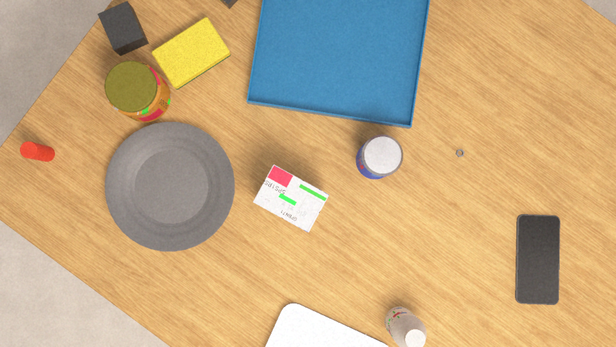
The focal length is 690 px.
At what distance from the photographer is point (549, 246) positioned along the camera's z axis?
3.928 ft

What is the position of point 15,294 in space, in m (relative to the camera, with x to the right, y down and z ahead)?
(-0.787, 0.325, 1.870)

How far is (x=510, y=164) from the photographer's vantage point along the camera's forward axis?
1.212 m

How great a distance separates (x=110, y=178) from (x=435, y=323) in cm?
61.1

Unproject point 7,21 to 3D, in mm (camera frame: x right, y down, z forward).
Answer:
(-827, -417, 1909)

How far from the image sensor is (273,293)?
1195 millimetres

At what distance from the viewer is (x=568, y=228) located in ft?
3.961

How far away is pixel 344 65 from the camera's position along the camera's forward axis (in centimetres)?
121.5

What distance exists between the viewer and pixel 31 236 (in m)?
1.196

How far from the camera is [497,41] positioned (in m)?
1.223

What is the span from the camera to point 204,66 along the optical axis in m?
1.186

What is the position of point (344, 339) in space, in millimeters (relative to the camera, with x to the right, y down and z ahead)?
(63, 284, 1190)

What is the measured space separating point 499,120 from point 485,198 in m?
0.140

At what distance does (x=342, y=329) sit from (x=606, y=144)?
0.562 meters

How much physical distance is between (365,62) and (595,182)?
452 millimetres

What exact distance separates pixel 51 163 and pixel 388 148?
22.91 inches

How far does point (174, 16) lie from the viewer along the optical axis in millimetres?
1219

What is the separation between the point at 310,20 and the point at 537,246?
555mm
